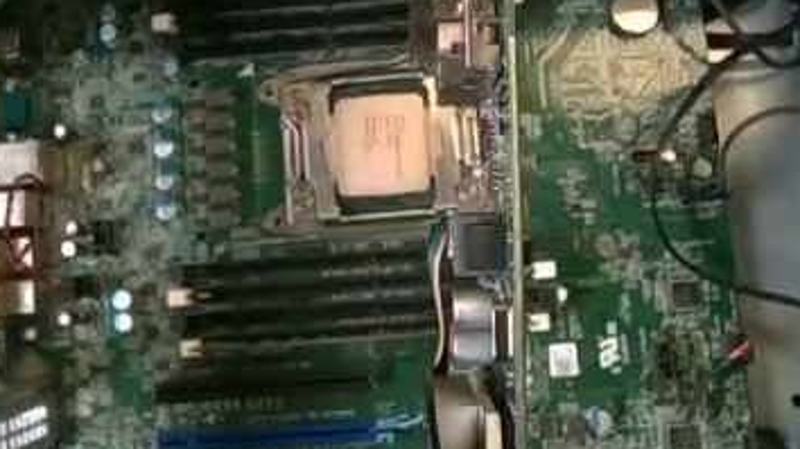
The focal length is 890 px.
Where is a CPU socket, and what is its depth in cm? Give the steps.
Position in the image: (374, 152)
Edges: (364, 69), (381, 221)
Span in pixels = sqrt((381 - 364)**2 + (221 - 69)**2) = 153 px
Physical span ~ 6.5 cm
Distance from the camera = focal length * physical span / span in pixels = 890 * 6.5 / 153 = 37.8 cm
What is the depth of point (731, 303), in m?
0.368
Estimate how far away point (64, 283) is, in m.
0.375
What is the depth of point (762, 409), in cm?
37.4
